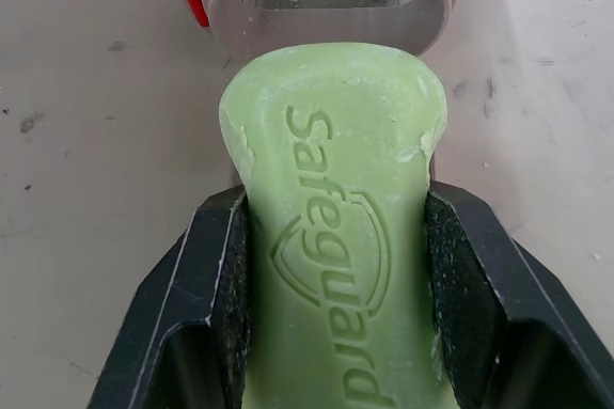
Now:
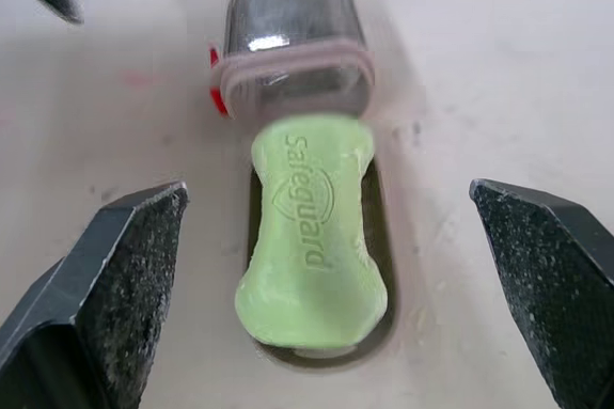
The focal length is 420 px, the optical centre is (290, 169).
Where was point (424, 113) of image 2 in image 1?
[506, 63]
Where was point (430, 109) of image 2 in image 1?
[516, 58]
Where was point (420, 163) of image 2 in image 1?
[487, 147]
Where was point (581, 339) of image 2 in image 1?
on the gripper
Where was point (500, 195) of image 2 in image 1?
on the gripper
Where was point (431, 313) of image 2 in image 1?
hidden
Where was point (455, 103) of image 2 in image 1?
[554, 53]
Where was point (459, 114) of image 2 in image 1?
[557, 74]
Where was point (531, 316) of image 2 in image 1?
on the gripper
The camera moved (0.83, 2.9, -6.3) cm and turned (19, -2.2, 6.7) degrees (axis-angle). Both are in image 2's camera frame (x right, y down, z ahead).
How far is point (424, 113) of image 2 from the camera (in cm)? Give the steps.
Same point in image 1: (506, 63)
Lens distortion: small
With the camera's turn undone = (506, 63) rotated by (-19, 2.2, -6.7) degrees = (513, 179)
Parallax in x = 513 - 424 = 89 px
Pixels from centre = 513 - 290 = 223 px
Depth = (focal length * move right - pixels from centre * move ahead) / parallax = (420 * 0.83 - 223 * (-6.3)) / 89 = (348.6 - (-1404.9)) / 89 = 1753.5 / 89 = 19.7 cm
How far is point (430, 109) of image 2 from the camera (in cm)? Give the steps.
Same point in image 1: (516, 58)
Lens distortion: small
With the camera's turn undone = (516, 58) rotated by (-19, 2.2, -6.7) degrees = (521, 173)
Parallax in x = 521 - 430 = 91 px
Pixels from centre = 521 - 290 = 231 px
Depth = (focal length * move right - pixels from centre * move ahead) / parallax = (420 * 0.83 - 231 * (-6.3)) / 91 = (348.6 - (-1455.3)) / 91 = 1803.9 / 91 = 19.8 cm
